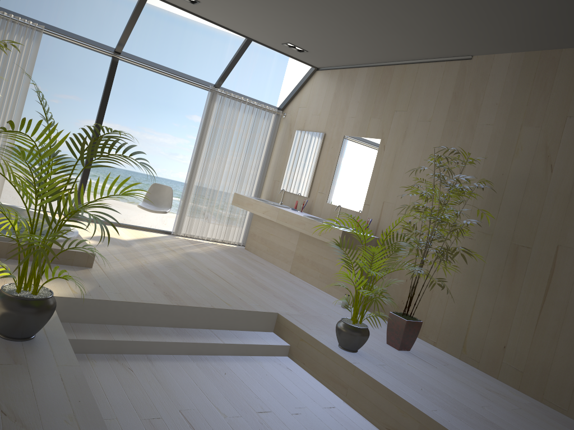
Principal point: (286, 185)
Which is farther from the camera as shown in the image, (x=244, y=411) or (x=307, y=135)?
(x=307, y=135)

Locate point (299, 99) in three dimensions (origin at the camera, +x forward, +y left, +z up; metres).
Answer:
(7.15, -0.18, 1.24)

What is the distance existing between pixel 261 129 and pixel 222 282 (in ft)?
9.64

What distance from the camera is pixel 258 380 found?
3.41 metres

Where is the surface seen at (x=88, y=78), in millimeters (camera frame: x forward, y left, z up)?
(15445, 6185, 3339)

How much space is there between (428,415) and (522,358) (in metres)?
1.39

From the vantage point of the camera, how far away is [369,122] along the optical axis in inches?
230

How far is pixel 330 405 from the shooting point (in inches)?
131

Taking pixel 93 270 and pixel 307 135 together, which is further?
pixel 307 135

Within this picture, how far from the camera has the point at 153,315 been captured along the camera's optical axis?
11.9 feet

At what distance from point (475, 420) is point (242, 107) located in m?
5.04

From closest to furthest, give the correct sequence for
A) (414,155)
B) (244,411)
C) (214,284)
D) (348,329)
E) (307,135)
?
(244,411)
(348,329)
(214,284)
(414,155)
(307,135)

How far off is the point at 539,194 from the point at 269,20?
10.5ft

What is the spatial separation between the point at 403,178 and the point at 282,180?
2.25 meters

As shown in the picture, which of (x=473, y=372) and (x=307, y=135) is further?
(x=307, y=135)

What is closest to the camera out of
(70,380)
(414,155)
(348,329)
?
(70,380)

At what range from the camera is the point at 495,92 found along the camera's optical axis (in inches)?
179

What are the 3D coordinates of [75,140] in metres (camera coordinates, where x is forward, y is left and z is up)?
(15.50, 6.59, 1.39)

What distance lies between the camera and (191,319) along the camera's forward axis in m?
3.81

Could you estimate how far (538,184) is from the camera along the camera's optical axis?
13.2 feet

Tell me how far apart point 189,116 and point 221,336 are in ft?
45.0

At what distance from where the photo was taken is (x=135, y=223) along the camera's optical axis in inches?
650

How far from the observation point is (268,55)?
17.3m
